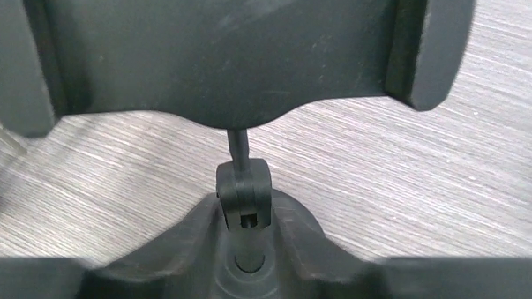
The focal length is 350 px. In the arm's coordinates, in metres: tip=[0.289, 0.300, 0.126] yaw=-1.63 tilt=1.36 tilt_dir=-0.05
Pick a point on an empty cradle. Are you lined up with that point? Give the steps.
Empty cradle: pixel (224, 34)
Spot straight below the gripper: (244, 207)
Error right in the picture: about 0.001 m
Error up in the picture: about -0.003 m
Picture right, in the arm's axes = (cos(yaw), sin(yaw)) = (cos(-1.63), sin(-1.63)) = (-0.059, -0.998)
Picture up, in the arm's axes = (-sin(yaw), cos(yaw)) = (0.998, -0.059)
Move = error right * picture right + error up * picture up = 0.001 * (-0.059, -0.998) + (-0.003) * (0.998, -0.059) = (-0.003, -0.001) m
New position = tip + move = (0.289, 0.300) + (-0.003, -0.001) = (0.286, 0.299) m
Length of the move = sqrt((-0.003)^2 + (-0.001)^2) = 0.003 m
Lined up (within 0.02 m)? 0.003 < 0.02, so yes
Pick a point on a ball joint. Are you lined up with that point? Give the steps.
Ball joint: pixel (245, 198)
Spot straight below the gripper: (244, 207)
Error right in the picture: about 0.002 m
Error up in the picture: about -0.008 m (measured in the arm's xy plane; from this camera angle, the point appears above the landing spot)
Picture right, in the arm's axes = (cos(yaw), sin(yaw)) = (cos(-1.63), sin(-1.63)) = (-0.059, -0.998)
Picture up, in the arm's axes = (-sin(yaw), cos(yaw)) = (0.998, -0.059)
Move = error right * picture right + error up * picture up = 0.002 * (-0.059, -0.998) + (-0.008) * (0.998, -0.059) = (-0.008, -0.002) m
New position = tip + move = (0.289, 0.300) + (-0.008, -0.002) = (0.281, 0.298) m
Length of the move = sqrt((-0.008)^2 + (-0.002)^2) = 0.008 m
Lined up (within 0.02 m)? 0.008 < 0.02, so yes
